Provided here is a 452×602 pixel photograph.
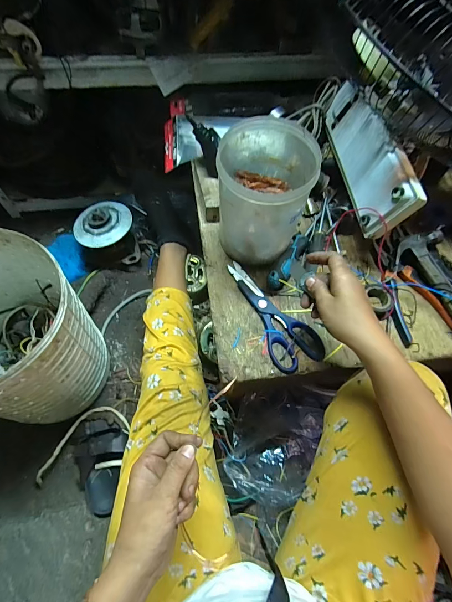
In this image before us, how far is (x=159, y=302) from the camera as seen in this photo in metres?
0.674

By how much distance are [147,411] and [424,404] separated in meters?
0.387

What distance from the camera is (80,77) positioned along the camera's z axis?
2.064 ft

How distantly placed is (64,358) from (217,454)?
1.288 feet

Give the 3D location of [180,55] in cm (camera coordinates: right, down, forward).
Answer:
(-8.8, -47.3, 63.0)

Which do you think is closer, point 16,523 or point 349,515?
point 349,515

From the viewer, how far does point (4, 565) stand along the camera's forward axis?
1.931 feet

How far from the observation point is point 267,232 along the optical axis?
48.1 centimetres

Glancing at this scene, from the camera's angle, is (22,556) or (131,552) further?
(22,556)

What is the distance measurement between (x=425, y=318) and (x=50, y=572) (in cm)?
84.8

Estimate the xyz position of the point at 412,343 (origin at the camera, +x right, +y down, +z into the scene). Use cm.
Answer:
(29.5, 6.8, 50.8)

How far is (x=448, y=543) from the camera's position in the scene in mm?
282

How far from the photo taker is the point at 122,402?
0.719 metres

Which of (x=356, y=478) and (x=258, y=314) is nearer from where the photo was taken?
(x=356, y=478)

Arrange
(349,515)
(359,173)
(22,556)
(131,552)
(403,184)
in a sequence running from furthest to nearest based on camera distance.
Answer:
(22,556), (359,173), (403,184), (349,515), (131,552)

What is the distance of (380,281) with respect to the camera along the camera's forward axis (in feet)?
1.805

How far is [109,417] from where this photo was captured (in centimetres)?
68.4

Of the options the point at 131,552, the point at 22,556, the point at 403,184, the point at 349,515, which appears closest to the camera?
the point at 131,552

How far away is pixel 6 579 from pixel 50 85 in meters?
0.977

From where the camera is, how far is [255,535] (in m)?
0.632

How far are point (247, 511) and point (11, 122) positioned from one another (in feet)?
3.353

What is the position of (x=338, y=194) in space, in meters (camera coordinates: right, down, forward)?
(0.218, -0.207, 0.637)

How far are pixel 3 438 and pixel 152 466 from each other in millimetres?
599
